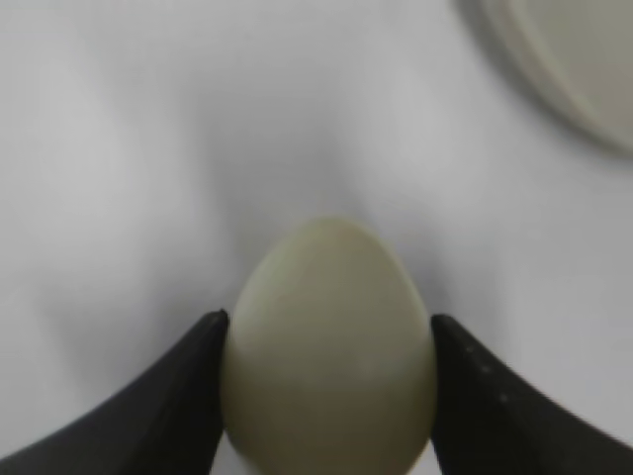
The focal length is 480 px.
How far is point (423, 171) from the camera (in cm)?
17.4
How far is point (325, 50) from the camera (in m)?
0.16
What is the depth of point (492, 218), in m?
0.18
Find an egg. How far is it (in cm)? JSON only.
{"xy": [328, 383], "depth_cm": 9.5}
